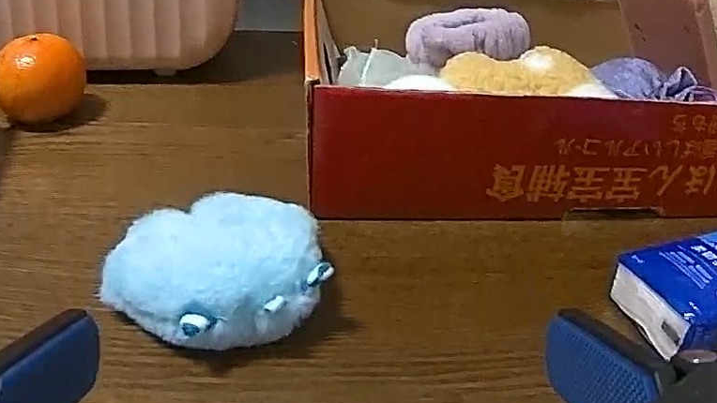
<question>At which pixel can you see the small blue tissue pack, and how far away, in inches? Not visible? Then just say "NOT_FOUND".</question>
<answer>(705, 286), 9.9 in</answer>
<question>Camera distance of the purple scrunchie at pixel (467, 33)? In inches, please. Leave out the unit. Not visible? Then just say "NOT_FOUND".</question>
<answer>18.2</answer>
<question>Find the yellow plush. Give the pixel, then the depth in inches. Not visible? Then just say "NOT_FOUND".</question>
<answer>(522, 70), 15.3 in</answer>
